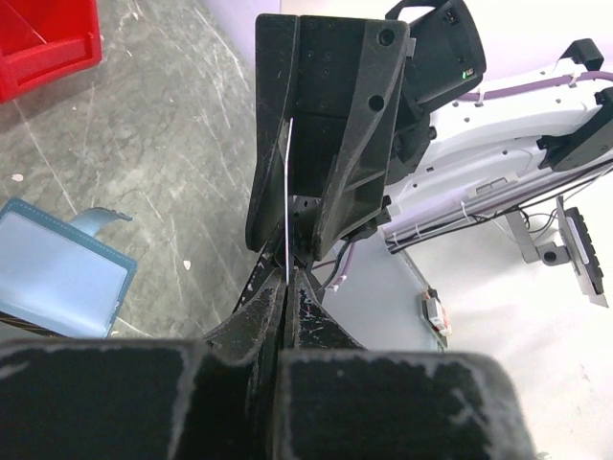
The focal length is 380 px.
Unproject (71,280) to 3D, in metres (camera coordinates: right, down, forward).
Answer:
(-0.182, 0.037, 0.288)

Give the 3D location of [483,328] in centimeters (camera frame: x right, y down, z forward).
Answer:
(45.7, 24.6, 96.0)

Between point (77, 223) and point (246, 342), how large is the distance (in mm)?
290

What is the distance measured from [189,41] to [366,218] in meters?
0.482

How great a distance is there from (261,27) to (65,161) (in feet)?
0.764

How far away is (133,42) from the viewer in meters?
0.451

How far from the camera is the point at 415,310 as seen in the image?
2.855 feet

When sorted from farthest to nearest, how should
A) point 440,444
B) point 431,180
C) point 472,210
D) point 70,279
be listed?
point 472,210, point 431,180, point 70,279, point 440,444

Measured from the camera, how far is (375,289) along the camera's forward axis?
0.739 metres

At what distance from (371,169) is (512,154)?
0.303 m

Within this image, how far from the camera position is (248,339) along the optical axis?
0.082 metres

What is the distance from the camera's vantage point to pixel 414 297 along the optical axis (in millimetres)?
895

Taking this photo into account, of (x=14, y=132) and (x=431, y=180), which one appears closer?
(x=14, y=132)

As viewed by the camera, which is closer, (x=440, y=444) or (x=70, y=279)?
(x=440, y=444)

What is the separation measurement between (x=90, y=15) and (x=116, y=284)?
23.9 centimetres

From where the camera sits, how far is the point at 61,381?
0.031m

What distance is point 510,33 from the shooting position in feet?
2.010

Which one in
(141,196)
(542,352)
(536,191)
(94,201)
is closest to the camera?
(94,201)

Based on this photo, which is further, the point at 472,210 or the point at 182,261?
the point at 472,210

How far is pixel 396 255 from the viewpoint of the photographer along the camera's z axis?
0.908m

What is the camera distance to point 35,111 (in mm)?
319

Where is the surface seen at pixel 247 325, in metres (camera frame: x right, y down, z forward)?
(-0.014, 0.022, 0.091)

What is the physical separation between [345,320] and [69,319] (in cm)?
40.8
